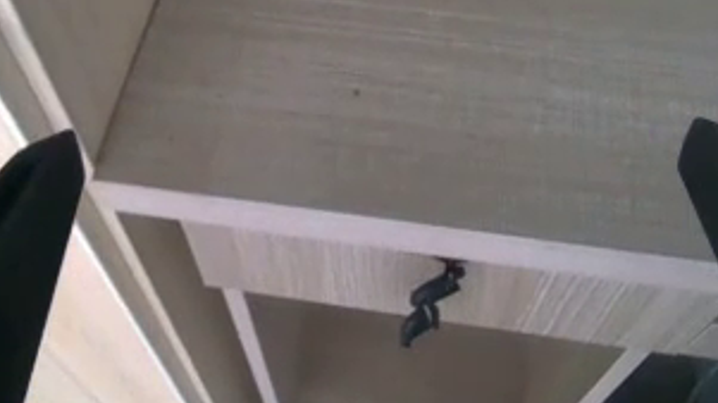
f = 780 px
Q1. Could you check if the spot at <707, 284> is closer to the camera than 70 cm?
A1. yep

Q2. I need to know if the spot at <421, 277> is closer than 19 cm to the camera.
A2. nope

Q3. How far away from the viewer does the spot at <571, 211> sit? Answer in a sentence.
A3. The depth at the spot at <571, 211> is 36.4 cm.

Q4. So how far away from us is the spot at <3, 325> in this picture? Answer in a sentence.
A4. From the lens, the spot at <3, 325> is about 9.7 cm away.

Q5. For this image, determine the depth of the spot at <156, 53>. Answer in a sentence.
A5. The distance between the lens and the spot at <156, 53> is 40.1 cm.

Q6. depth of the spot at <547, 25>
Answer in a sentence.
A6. The range from the camera to the spot at <547, 25> is 41.8 cm.

